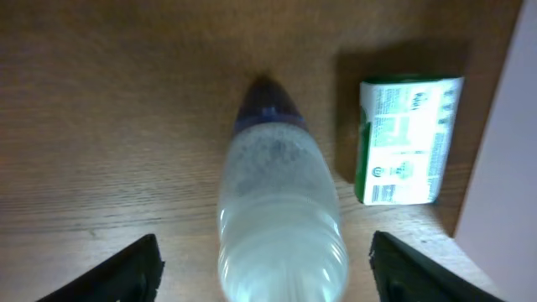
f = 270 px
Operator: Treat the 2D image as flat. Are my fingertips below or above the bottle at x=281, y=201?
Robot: In the 2D image, the fingertips are below the bottle at x=281, y=201.
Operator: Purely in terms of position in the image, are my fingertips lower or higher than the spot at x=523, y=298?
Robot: In the image, the fingertips appear higher than the spot at x=523, y=298.
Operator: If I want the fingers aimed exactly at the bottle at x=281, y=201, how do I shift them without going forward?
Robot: Along its own axes, the gripper should go toward the bottle at x=281, y=201 by 0.00 metres right and 0.02 metres up.
